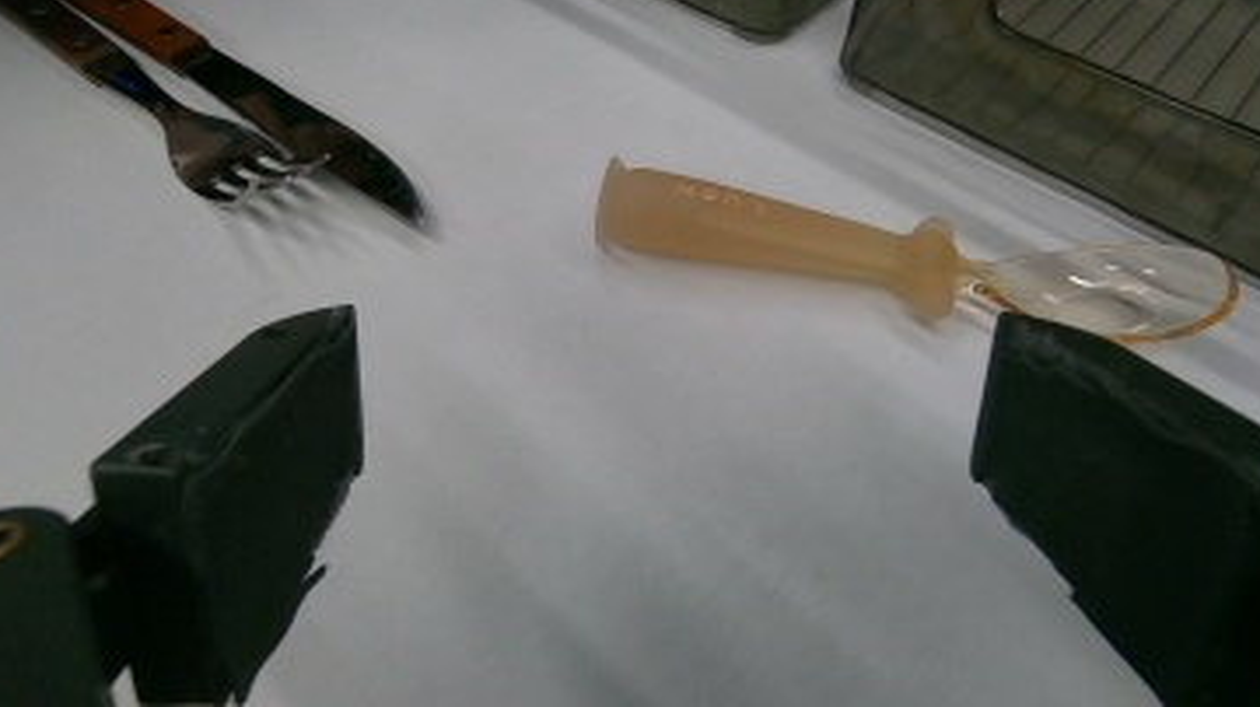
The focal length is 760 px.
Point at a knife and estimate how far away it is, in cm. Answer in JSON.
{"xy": [295, 124], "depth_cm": 20.3}
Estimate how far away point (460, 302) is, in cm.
17.0
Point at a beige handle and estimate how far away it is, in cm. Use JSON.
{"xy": [670, 215], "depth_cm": 17.0}
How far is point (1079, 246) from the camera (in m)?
0.178
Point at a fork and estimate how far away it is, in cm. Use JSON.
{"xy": [229, 162], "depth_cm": 19.7}
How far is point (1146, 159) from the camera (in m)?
0.171
